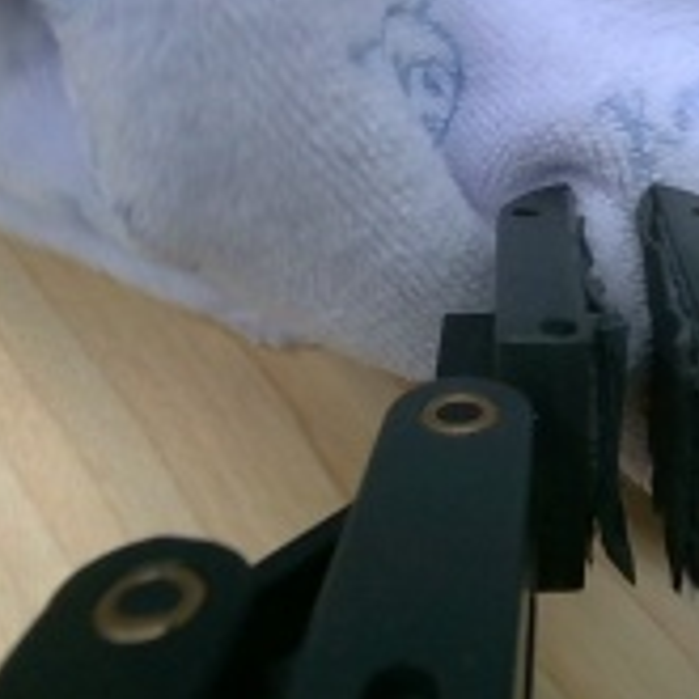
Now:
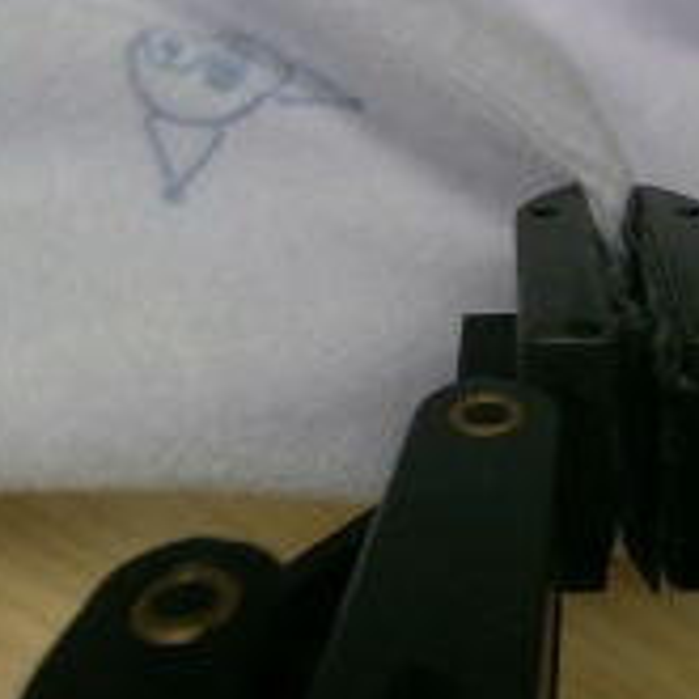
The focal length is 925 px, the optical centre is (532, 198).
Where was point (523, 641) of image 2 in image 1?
on the gripper
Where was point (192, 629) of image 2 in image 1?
on the gripper
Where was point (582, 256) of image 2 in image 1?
on the gripper
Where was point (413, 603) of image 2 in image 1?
on the gripper
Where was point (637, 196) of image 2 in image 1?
moved
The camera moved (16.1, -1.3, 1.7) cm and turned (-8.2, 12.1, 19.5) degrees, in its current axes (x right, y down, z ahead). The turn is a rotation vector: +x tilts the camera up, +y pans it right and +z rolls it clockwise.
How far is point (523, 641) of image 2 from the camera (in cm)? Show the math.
In image 1: it moves with the camera, so can't triangulate
Depth ~ 4.9 cm
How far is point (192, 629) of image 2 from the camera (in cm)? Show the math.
In image 1: it moves with the camera, so can't triangulate
Depth ~ 5.4 cm
